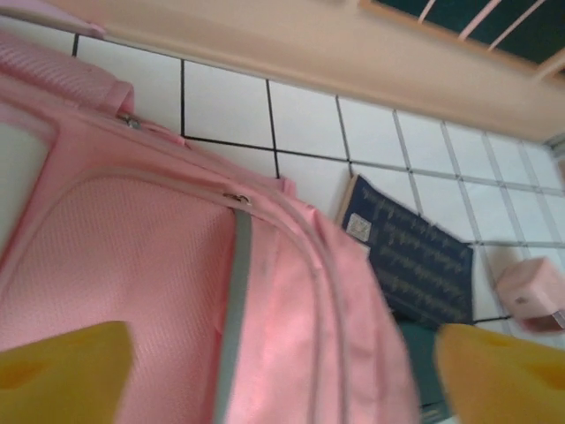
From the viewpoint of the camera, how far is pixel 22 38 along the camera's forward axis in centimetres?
30.9

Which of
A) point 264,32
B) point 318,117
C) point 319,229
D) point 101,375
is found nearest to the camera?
point 101,375

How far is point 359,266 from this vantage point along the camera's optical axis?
229mm

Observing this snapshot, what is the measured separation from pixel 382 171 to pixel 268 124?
16.0cm

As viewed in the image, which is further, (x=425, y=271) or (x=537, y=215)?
(x=537, y=215)

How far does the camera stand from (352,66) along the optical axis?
452mm

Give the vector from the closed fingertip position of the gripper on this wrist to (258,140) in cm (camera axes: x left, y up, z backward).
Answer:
(2.6, 11.3, -28.6)

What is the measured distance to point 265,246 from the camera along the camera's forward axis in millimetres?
227

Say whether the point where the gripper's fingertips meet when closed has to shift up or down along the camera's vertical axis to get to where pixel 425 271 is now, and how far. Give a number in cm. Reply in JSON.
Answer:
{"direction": "down", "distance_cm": 3.0}

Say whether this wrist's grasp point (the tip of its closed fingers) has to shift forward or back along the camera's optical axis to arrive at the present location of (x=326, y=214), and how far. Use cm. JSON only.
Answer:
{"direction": "forward", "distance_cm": 29.0}

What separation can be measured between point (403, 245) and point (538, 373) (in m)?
0.34

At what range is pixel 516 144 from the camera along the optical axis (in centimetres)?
62.6

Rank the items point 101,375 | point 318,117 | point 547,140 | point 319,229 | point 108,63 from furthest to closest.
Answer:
point 547,140 > point 318,117 > point 108,63 > point 319,229 > point 101,375

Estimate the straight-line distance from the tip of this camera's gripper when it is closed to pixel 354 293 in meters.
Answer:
0.14

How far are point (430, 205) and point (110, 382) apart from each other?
45.1cm

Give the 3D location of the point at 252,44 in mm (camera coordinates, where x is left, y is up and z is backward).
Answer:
(32, 194, -398)

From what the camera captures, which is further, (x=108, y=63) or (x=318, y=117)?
(x=318, y=117)

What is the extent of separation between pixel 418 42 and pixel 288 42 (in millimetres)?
166

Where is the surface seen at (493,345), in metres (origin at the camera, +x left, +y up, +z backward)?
(-0.047, -0.029, -0.076)

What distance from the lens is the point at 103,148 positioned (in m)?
0.21

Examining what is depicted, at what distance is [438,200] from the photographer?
1.553 feet

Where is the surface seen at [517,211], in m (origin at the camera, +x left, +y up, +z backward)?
(-0.376, 0.004, -0.548)

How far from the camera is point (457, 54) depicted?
457 millimetres

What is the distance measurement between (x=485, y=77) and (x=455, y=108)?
0.205 ft

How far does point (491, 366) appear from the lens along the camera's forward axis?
7.4cm

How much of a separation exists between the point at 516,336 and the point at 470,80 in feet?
1.18

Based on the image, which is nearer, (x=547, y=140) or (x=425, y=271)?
(x=425, y=271)
